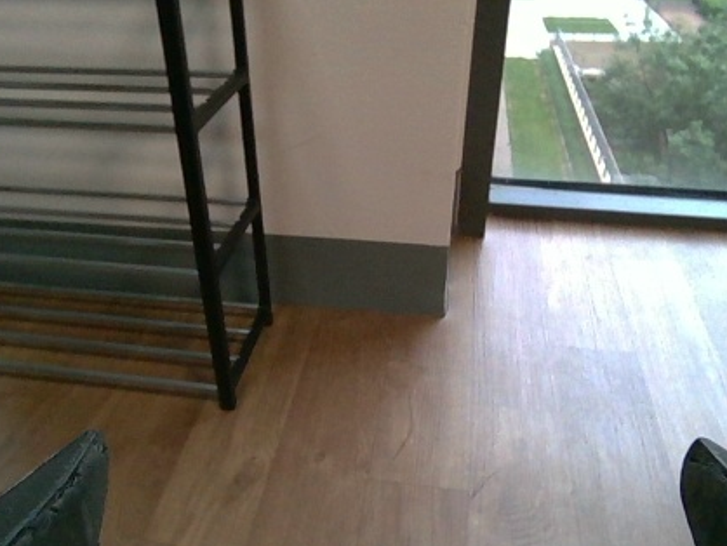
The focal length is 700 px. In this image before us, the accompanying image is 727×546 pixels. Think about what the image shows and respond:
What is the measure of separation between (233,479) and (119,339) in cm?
32.5

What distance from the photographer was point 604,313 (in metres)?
1.02

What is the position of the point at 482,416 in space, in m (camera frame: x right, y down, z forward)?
(0.142, 0.173, 0.830)

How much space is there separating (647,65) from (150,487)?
1084mm

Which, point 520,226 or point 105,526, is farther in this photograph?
point 520,226

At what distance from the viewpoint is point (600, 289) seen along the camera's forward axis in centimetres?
107.8

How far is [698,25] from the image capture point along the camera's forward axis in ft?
3.99

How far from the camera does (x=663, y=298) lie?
105.9cm

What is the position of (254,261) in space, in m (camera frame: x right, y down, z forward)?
(-0.157, -0.016, 0.997)

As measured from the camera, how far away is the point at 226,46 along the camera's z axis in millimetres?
832

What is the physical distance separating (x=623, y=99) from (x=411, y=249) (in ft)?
1.93

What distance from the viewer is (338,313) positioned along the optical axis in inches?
39.93

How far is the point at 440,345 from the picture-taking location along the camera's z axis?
95.0 centimetres

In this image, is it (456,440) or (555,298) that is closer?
(456,440)

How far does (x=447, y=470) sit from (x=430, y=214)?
358mm

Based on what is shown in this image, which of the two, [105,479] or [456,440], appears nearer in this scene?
[105,479]

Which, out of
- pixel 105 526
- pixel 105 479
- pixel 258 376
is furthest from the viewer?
pixel 258 376

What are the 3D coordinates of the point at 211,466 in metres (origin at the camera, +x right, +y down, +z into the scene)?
(-0.169, 0.216, 0.756)

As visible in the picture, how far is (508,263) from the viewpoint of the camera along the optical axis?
114.7 centimetres

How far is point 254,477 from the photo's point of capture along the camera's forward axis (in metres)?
0.74

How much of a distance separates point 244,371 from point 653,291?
63.2 centimetres

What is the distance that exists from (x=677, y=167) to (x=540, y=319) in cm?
54.5

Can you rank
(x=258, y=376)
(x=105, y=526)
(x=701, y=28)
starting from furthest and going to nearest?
1. (x=701, y=28)
2. (x=258, y=376)
3. (x=105, y=526)
